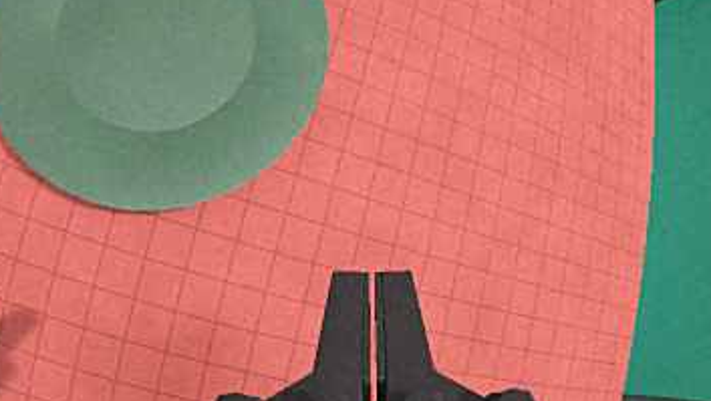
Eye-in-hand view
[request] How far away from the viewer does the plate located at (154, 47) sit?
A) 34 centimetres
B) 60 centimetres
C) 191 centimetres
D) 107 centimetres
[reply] A
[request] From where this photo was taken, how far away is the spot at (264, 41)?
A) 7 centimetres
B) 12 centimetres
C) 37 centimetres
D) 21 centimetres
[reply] C
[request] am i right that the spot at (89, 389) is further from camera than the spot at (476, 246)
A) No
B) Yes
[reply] A
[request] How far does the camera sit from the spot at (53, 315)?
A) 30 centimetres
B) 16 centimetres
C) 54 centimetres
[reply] A
